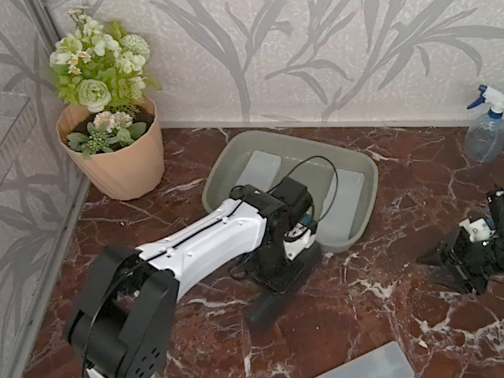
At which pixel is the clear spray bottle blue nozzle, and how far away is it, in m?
(485, 138), 1.167 m
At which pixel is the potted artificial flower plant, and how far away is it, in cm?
(114, 131), 95.7 cm
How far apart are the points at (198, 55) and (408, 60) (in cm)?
48.7
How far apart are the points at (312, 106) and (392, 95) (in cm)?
20.2
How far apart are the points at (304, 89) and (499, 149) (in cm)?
49.1
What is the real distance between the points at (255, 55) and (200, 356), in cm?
65.0
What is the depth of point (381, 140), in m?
1.213
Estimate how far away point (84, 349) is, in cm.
49.3
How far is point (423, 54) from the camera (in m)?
1.119
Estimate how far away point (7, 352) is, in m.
0.914
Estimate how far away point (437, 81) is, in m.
1.187
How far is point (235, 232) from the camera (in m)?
0.601
